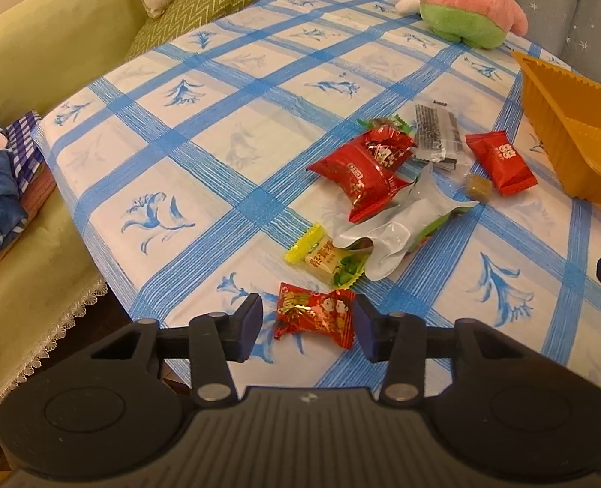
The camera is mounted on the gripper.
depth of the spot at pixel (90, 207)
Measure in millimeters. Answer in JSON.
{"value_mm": 222}

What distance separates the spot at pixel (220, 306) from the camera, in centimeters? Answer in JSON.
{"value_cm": 18.5}

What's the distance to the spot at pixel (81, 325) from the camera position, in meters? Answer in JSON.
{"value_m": 0.863}

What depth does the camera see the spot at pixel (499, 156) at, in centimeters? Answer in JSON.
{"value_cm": 22.9}

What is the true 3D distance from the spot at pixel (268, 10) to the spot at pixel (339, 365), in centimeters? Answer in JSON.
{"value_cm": 55.2}

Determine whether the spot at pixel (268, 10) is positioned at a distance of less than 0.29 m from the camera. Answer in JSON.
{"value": false}

